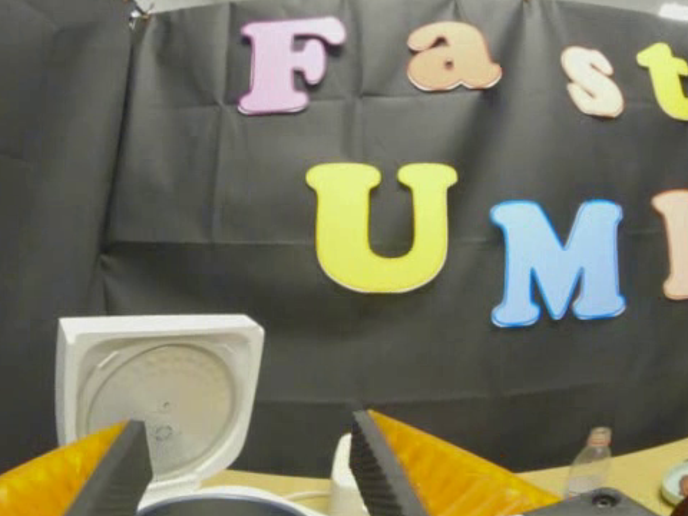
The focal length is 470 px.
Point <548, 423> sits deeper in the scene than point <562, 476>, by 6.0 in.
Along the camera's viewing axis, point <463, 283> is 39.8 in out.
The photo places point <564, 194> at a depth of 40.5 in.
